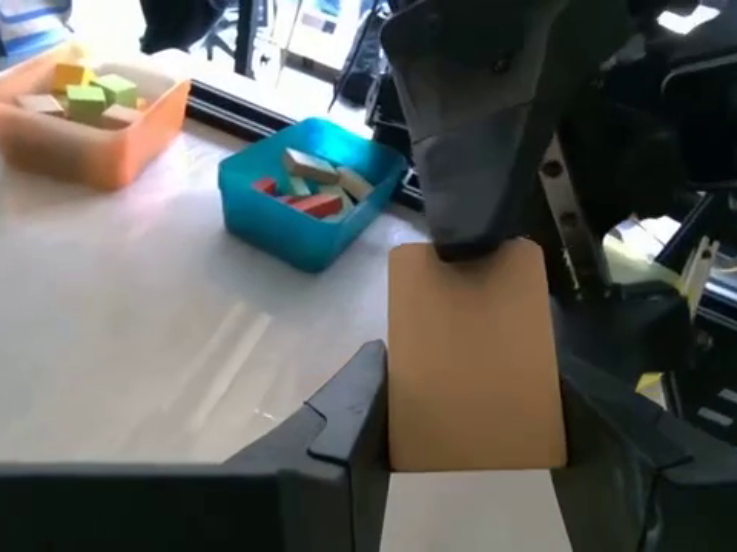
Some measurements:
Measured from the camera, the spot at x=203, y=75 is 0.710 m away.
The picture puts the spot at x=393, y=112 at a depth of 0.552 m.
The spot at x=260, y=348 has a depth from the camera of 0.395 m.
